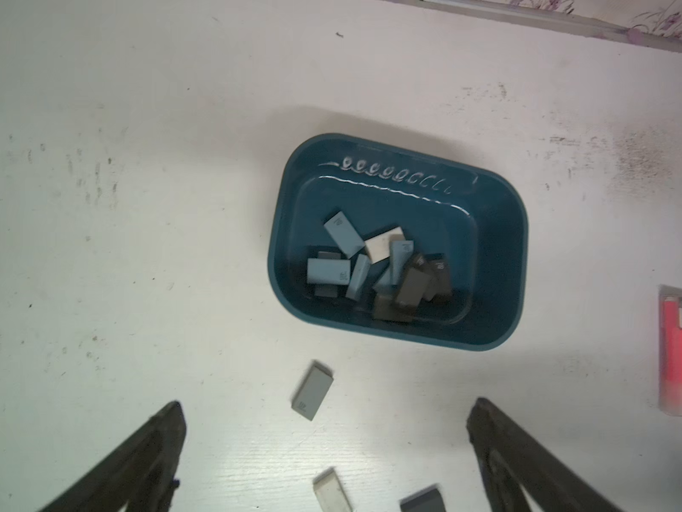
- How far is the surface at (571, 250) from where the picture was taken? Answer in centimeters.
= 37.5
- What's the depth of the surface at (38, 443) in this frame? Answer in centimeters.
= 25.3
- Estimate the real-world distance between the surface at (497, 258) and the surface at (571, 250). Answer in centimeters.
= 13.7
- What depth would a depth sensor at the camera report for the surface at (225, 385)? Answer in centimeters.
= 28.6
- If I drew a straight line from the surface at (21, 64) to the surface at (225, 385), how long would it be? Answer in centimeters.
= 37.4
